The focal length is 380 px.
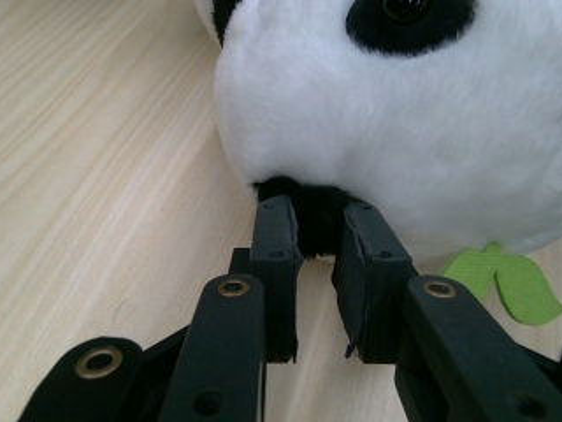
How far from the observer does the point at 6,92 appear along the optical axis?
0.662ft

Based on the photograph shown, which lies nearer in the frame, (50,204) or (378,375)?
(378,375)

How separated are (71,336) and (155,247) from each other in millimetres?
44

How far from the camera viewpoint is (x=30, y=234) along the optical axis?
0.16m

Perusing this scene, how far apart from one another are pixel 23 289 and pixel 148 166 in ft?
0.23

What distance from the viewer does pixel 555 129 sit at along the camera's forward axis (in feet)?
0.32

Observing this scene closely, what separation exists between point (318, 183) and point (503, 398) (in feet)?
0.21

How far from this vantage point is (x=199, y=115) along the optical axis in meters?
0.20

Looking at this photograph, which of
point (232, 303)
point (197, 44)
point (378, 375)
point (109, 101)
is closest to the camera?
point (232, 303)

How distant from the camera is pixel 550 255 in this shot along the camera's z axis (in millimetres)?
167

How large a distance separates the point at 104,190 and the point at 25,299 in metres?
0.05

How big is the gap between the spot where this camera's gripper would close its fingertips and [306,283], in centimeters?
4.4

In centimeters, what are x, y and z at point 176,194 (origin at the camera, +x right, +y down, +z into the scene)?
(-4.7, -0.8, 17.3)

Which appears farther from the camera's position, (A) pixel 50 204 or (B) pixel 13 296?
(A) pixel 50 204

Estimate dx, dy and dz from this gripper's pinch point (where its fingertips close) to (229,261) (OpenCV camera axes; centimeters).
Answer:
(-3.1, 1.3, 4.3)

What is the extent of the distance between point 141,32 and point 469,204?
221 mm

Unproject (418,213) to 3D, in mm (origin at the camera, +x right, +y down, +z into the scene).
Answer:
(37, 1, 102)

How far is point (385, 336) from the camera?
0.08 m

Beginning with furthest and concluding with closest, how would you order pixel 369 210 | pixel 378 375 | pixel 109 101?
pixel 109 101 → pixel 378 375 → pixel 369 210

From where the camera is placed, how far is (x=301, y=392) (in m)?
0.13

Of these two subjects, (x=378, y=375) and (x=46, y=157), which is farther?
(x=46, y=157)

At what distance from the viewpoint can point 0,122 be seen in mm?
190

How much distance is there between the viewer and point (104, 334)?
13.8cm

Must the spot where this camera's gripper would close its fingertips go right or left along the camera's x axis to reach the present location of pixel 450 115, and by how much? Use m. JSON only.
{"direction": "right", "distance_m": 0.035}

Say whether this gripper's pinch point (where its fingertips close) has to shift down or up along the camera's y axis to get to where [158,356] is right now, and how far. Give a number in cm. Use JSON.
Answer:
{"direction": "down", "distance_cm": 1.7}

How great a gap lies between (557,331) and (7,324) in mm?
207

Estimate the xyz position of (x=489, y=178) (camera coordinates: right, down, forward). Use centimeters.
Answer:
(5.8, -0.9, 10.6)
